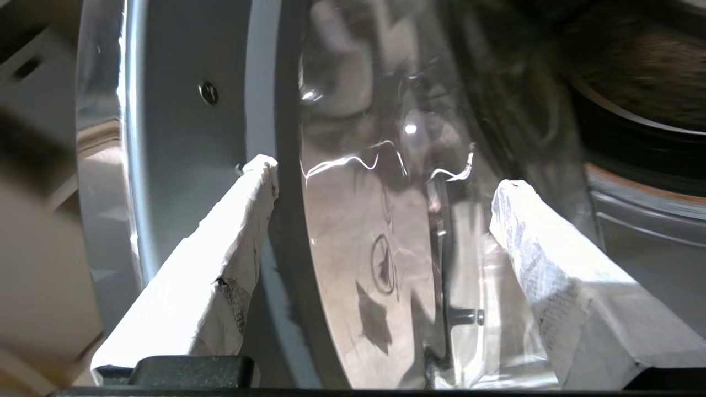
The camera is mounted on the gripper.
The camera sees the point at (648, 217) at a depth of 18.7 inches.
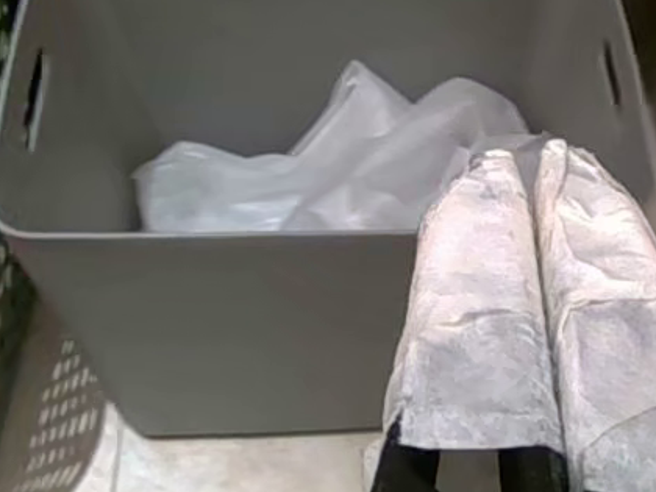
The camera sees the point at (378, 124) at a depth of 29.3 inches.
